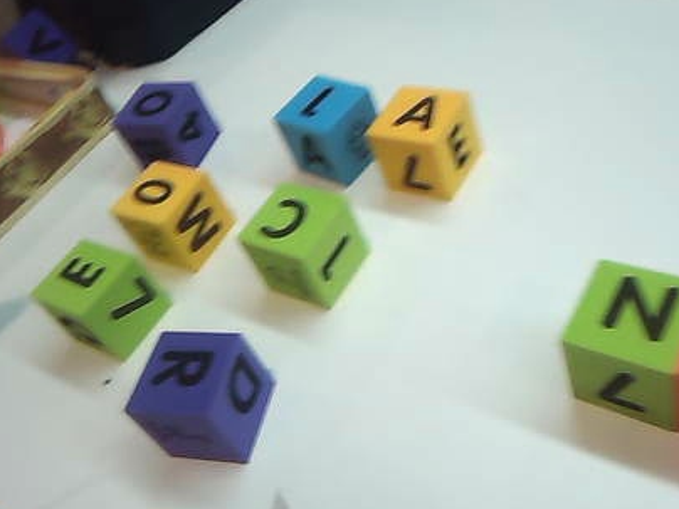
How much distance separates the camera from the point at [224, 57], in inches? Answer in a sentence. In camera coordinates, the point at [224, 57] has a depth of 28.0 inches.
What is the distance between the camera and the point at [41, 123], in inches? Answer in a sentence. Along the camera's viewing axis, the point at [41, 123] is 24.9 inches out.
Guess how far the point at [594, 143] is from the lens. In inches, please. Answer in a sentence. The picture puts the point at [594, 143] at a depth of 19.1 inches.
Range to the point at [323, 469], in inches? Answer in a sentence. The picture puts the point at [323, 469] at a depth of 15.5 inches.
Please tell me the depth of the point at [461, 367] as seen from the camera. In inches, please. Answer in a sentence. The point at [461, 367] lies at roughly 16.0 inches from the camera.
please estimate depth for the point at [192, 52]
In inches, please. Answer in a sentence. Relative to the camera, the point at [192, 52] sits at a depth of 29.0 inches.
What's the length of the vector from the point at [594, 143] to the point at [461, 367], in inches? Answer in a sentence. distance from the point at [594, 143] to the point at [461, 367] is roughly 7.1 inches
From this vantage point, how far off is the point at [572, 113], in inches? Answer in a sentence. The distance between the lens and the point at [572, 113] is 20.1 inches.
